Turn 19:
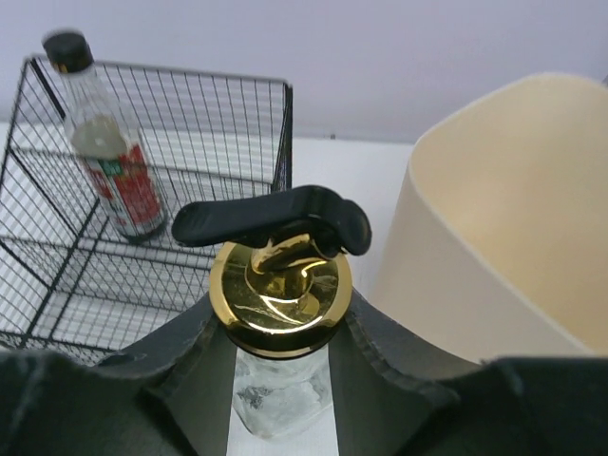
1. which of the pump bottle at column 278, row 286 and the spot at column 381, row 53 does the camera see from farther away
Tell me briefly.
the spot at column 381, row 53
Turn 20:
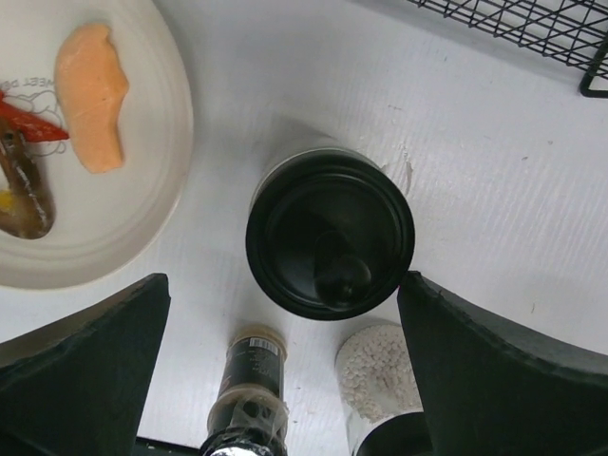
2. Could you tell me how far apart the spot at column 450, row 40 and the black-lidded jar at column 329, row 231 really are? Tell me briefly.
Estimated: 15.9 centimeters.
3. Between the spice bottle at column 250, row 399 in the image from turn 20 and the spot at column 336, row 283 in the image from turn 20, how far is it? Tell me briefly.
Approximately 11.1 centimeters.
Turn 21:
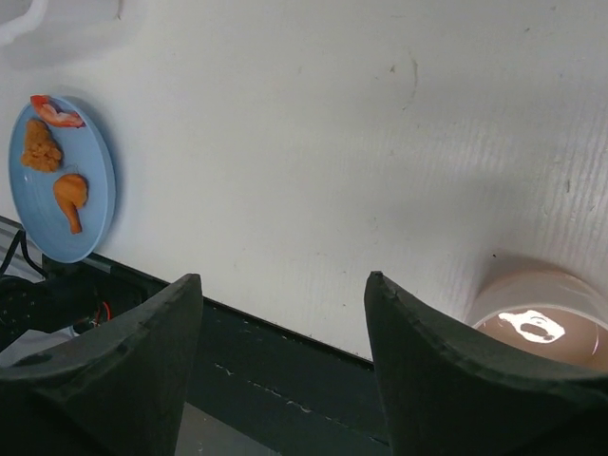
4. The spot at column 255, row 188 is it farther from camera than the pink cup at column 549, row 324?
yes
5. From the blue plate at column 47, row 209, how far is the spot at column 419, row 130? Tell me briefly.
roughly 47.4 centimeters
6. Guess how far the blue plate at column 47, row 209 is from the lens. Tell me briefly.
The depth is 52.0 centimeters.
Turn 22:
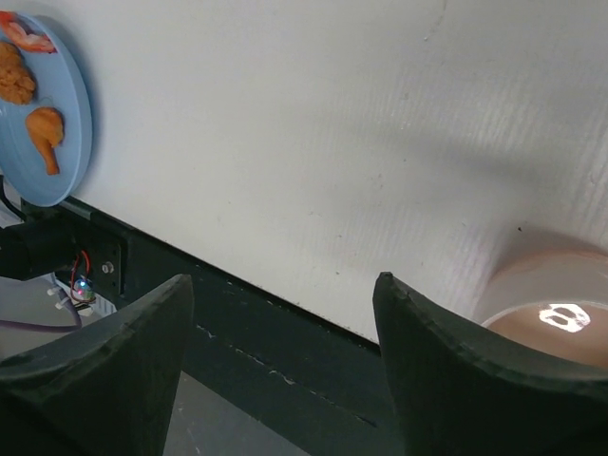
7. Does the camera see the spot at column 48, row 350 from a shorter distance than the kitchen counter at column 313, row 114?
yes
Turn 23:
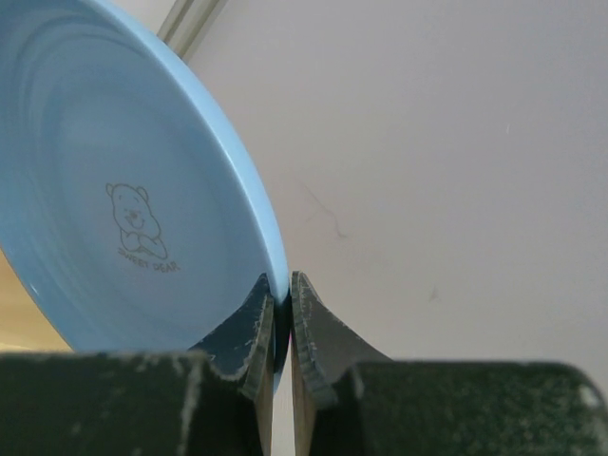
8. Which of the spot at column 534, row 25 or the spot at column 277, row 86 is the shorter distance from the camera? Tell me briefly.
Closer: the spot at column 534, row 25
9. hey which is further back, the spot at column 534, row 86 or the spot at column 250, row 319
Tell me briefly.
It would be the spot at column 534, row 86.
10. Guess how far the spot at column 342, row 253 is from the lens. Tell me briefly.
Around 40.7 centimeters.
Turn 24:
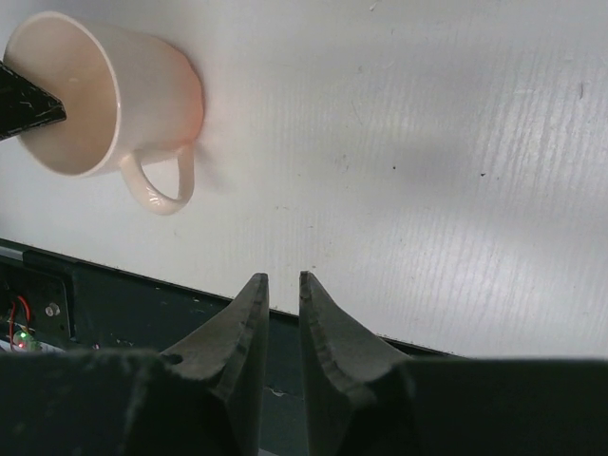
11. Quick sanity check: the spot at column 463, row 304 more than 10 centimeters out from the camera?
yes
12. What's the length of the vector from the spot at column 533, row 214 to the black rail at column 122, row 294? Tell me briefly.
It comes to 33.0 centimeters.
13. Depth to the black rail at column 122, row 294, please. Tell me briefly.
The depth is 36.2 centimeters.
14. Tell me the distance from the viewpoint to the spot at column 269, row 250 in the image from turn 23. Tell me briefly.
That's 11.7 centimeters.
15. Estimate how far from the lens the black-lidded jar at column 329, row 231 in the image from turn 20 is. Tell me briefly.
Roughly 14.0 centimeters.
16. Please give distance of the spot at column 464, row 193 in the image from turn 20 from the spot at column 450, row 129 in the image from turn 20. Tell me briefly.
Looks like 4.1 centimeters.
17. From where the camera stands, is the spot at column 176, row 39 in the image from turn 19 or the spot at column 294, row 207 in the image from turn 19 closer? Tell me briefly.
The spot at column 294, row 207 in the image from turn 19 is in front.
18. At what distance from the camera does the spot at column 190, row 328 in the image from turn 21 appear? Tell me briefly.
12.8 centimeters or so.
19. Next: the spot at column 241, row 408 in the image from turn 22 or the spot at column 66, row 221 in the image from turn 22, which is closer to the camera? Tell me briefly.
The spot at column 241, row 408 in the image from turn 22.
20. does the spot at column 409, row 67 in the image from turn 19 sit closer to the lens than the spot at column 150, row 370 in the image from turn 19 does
no
